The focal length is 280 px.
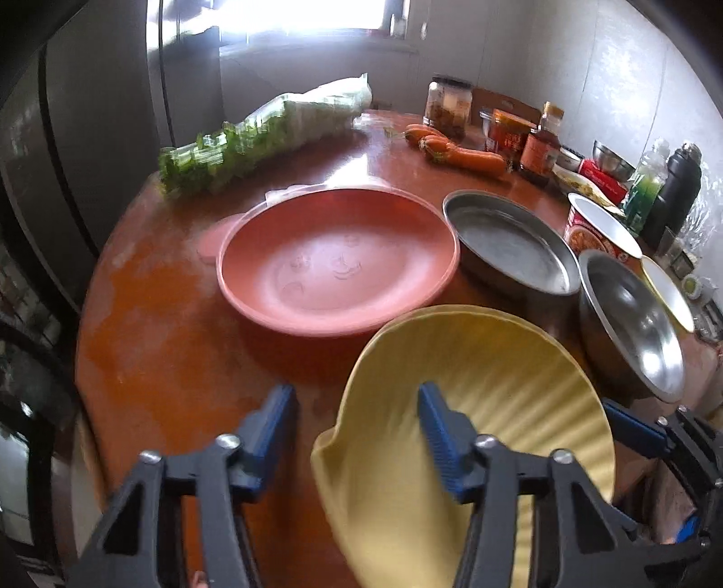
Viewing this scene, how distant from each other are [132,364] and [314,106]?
35.4cm

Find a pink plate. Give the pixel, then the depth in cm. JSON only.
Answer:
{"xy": [339, 263], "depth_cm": 18.3}

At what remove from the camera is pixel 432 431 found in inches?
3.76

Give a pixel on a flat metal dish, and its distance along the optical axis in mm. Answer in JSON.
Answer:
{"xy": [511, 240], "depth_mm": 231}

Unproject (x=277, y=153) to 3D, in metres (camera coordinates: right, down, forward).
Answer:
(-0.103, -0.205, 0.296)

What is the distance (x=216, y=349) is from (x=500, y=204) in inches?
11.25

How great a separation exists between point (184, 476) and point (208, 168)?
27.2cm

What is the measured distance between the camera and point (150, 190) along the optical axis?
268mm

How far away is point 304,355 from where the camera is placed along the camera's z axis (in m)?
0.143

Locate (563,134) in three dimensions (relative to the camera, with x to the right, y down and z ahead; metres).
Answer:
(0.958, -0.844, 0.809)

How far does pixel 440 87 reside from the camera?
41.2cm

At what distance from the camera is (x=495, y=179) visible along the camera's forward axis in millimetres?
340

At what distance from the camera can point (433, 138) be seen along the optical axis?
33.8cm

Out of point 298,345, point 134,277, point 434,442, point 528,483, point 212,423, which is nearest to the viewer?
point 528,483

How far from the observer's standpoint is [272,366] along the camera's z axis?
0.452 feet

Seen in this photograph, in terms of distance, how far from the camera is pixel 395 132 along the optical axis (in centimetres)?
44.1

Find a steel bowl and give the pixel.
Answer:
(633, 317)

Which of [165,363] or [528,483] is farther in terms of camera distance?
[165,363]

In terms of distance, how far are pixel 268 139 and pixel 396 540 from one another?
14.27 inches

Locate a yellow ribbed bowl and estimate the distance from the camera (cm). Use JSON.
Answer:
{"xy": [475, 385], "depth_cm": 12.8}

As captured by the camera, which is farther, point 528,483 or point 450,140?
point 450,140
